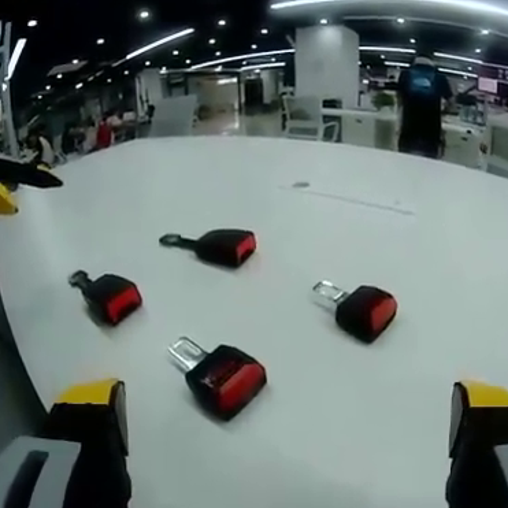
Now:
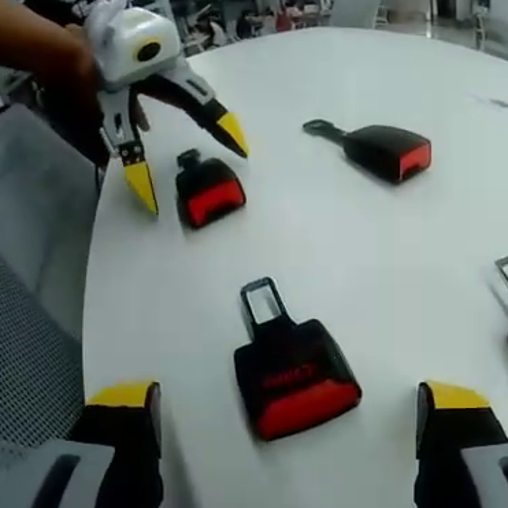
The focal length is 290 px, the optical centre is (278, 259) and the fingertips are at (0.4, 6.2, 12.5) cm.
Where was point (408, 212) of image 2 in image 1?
[249, 283]
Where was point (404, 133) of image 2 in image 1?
[235, 231]
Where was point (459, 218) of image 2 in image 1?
[282, 274]
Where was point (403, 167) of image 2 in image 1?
[239, 254]
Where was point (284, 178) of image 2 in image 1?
[160, 283]
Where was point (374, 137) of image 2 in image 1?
[215, 239]
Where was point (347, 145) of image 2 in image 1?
[196, 249]
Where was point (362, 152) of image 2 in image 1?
[208, 252]
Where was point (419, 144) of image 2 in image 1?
[246, 236]
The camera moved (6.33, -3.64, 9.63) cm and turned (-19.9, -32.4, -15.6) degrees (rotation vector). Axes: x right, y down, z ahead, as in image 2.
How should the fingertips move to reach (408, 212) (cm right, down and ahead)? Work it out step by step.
In image 1: (249, 283)
Lens distortion: too large to triangulate
Depth ≈ 19.5 cm
Right of the camera ≈ 9.5 cm
Down from the camera ≈ -3.4 cm
From the fingertips = (right, down, depth) − fingertips = (9.5, -3.4, 19.5) − (0.4, 6.2, 12.5) = (9.1, -9.6, 7.0) cm
Between the fingers? no
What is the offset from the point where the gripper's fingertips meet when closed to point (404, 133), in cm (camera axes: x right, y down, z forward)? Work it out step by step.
In image 1: (235, 231)
Lens distortion: too large to triangulate
Depth ≈ 21.9 cm
Right of the camera ≈ 11.1 cm
Down from the camera ≈ -11.1 cm
From the fingertips = (right, down, depth) − fingertips = (11.1, -11.1, 21.9) − (0.4, 6.2, 12.5) = (10.7, -17.3, 9.4) cm
Between the fingers? no
